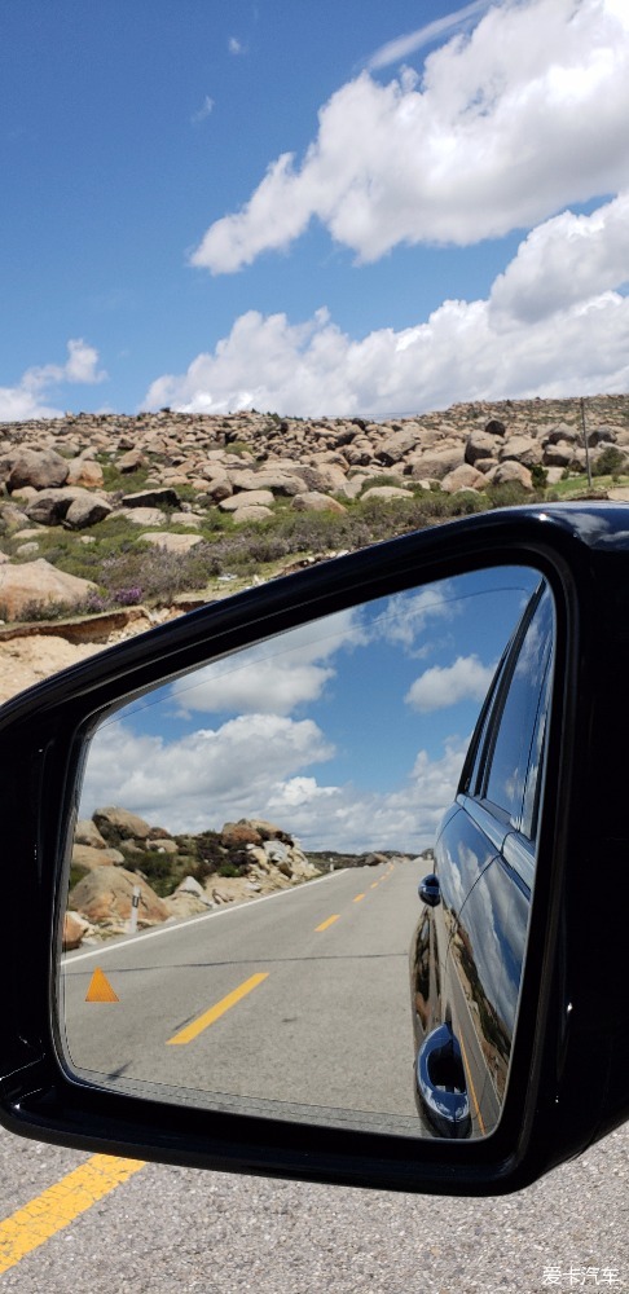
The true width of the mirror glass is 15.5 centimetres.
